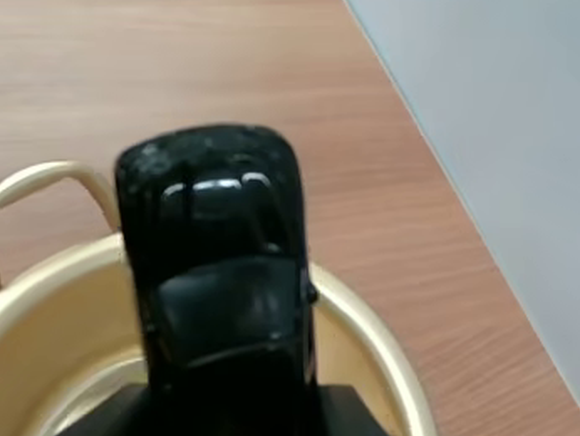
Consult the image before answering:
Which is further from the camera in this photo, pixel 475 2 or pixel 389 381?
pixel 475 2

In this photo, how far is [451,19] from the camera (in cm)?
37.5

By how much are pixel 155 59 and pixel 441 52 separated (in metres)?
0.174

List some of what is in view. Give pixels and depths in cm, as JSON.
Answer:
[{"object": "glossy black toy car", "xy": [220, 311], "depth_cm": 9.7}]

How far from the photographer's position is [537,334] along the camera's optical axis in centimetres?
34.2

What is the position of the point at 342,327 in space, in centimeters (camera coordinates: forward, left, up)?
(23.7, -1.9, -4.0)

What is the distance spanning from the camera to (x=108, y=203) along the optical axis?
0.326 meters

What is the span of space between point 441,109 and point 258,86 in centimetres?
11.4

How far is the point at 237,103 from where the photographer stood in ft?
1.303

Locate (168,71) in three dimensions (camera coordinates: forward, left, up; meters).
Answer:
(0.399, 0.073, 0.089)

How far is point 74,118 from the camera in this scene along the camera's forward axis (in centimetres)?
36.0

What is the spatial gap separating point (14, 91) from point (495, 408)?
30.3 cm

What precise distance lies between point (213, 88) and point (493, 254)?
0.637 feet

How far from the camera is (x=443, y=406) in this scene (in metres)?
0.306

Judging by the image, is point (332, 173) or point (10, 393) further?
point (332, 173)

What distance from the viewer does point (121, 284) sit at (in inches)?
9.63

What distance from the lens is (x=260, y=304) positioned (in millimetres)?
98

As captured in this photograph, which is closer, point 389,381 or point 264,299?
point 264,299
